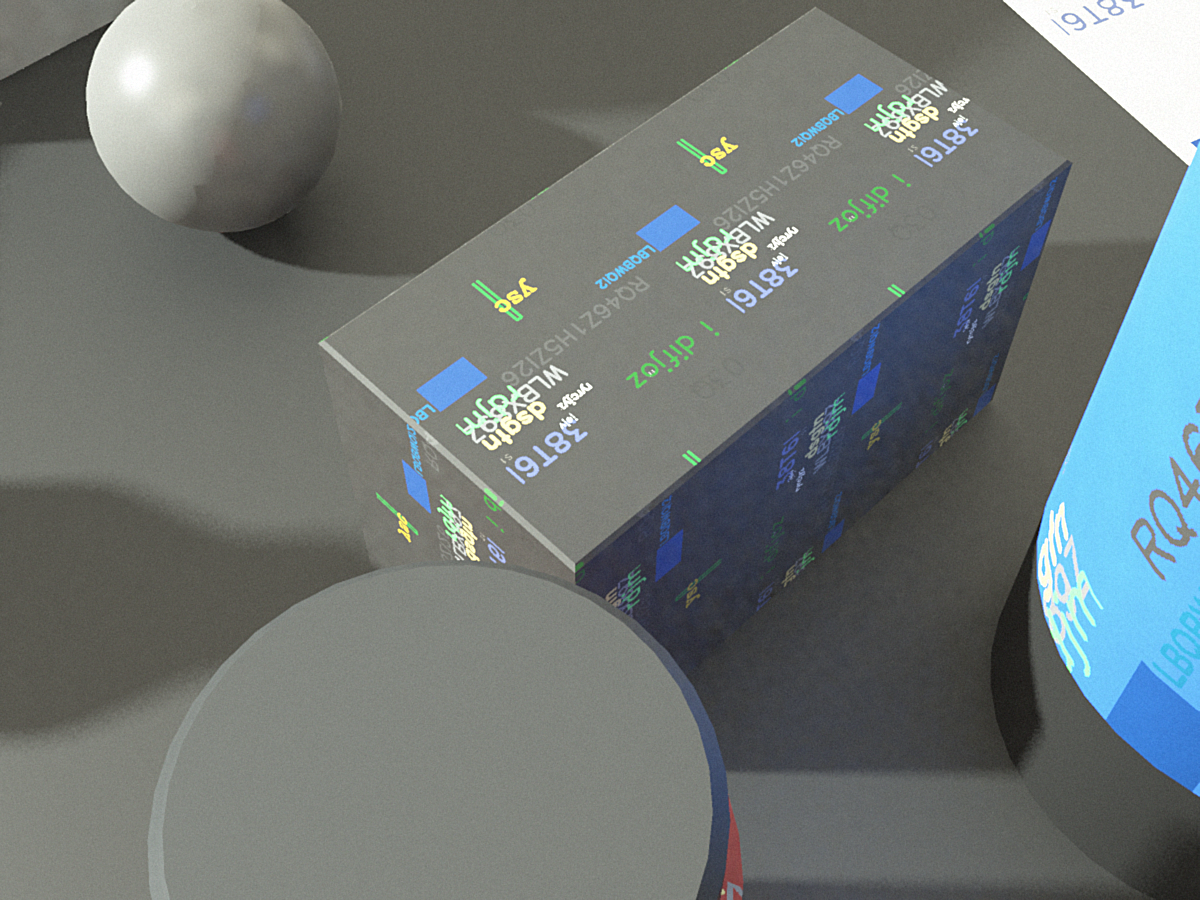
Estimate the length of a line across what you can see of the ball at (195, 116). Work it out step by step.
Real span ≈ 5.5 cm
Edges: (88, 116), (340, 116)
Span in the image = 340 - 88 = 252 px
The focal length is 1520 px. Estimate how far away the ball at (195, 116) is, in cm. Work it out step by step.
Distance = focal length · real span / span in the image = 1520 · 5.5 / 252 = 33.2 cm
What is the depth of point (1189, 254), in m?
0.194
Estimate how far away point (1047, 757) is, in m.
0.269
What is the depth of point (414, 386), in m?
0.246
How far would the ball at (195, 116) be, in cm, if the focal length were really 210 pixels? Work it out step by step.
Distance = focal length · real span / span in the image = 210 · 5.5 / 252 = 4.6 cm
